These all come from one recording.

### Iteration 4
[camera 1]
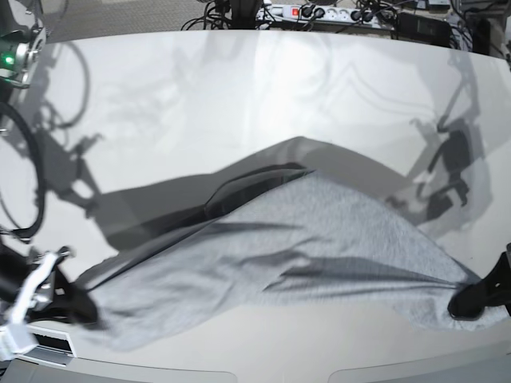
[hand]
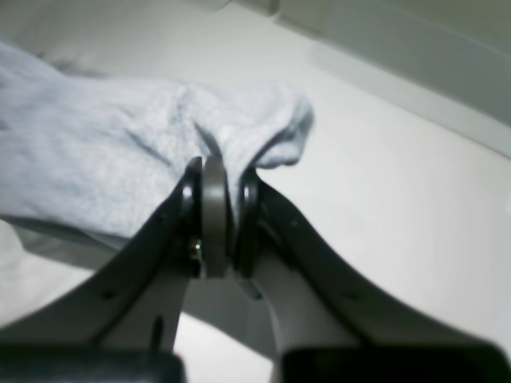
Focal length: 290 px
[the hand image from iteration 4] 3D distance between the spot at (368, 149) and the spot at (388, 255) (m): 0.160

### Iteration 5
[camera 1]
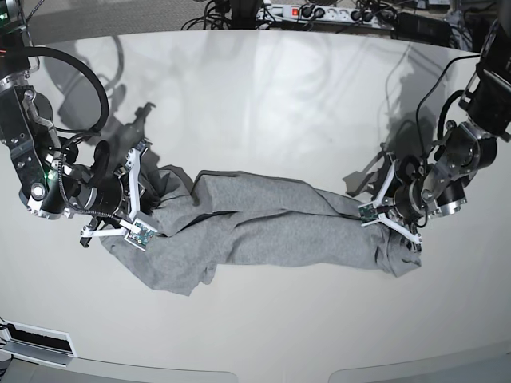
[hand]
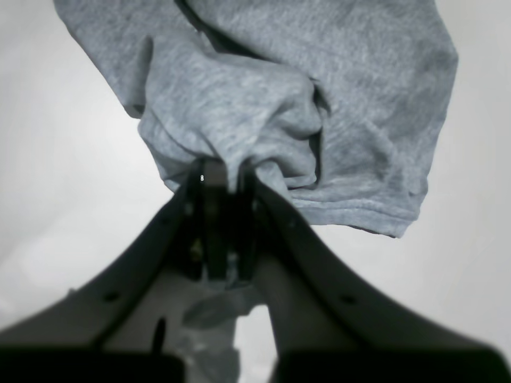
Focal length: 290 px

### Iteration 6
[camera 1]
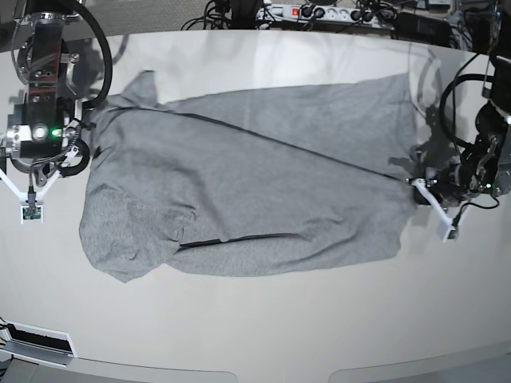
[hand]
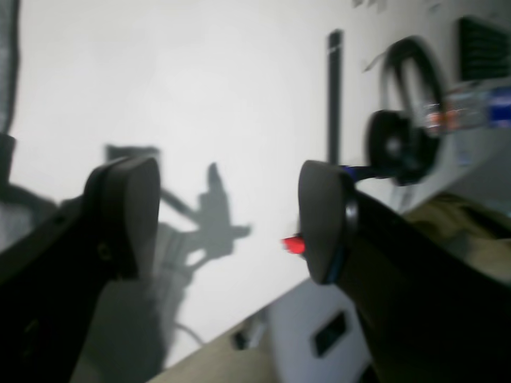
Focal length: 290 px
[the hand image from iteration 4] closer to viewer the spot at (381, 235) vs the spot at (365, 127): spot at (381, 235)
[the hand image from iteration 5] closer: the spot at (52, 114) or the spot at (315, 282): spot at (315, 282)
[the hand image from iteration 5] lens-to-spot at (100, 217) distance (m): 0.193
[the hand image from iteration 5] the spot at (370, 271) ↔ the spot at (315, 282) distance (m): 0.196
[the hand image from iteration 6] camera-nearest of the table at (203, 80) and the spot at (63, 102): spot at (63, 102)
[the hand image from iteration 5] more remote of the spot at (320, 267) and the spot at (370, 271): spot at (370, 271)
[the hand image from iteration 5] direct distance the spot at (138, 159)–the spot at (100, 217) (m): 0.048
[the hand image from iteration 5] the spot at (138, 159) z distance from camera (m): 0.198
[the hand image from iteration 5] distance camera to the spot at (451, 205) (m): 0.258
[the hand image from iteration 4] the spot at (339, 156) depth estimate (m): 0.452
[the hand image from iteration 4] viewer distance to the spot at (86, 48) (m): 0.495
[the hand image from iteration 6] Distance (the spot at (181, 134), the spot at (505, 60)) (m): 0.775
